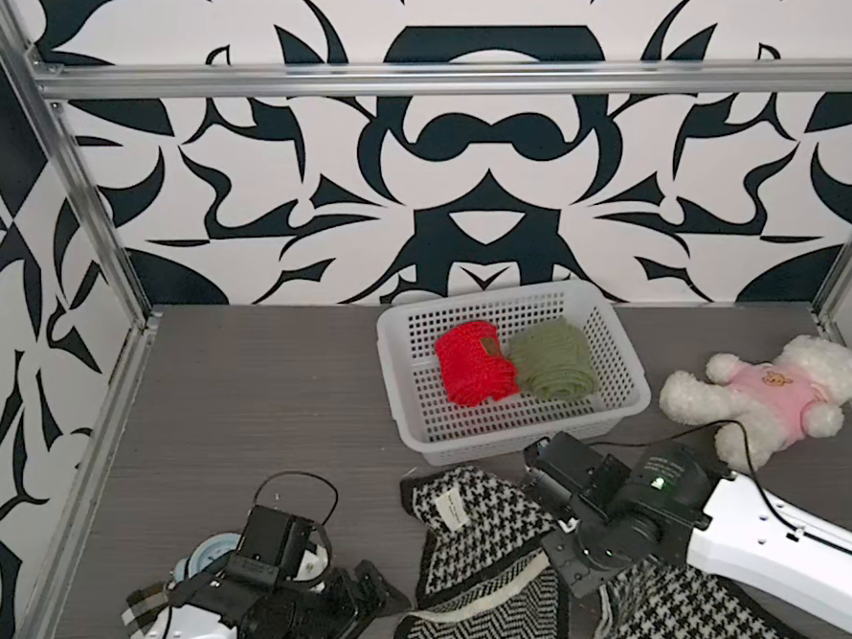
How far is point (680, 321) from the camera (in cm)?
124.3
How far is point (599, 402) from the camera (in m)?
1.09
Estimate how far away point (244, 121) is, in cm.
99.7
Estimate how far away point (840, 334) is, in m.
1.25
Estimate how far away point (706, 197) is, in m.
1.12
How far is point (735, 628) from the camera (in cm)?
87.5
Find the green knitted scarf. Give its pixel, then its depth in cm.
(553, 359), 106.1 cm
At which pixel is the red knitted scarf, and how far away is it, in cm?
(472, 376), 104.1 cm
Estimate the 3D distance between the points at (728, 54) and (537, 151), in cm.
27.3
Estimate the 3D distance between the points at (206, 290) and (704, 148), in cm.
81.9
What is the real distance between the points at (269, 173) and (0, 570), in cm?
63.4
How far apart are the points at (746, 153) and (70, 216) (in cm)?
99.6
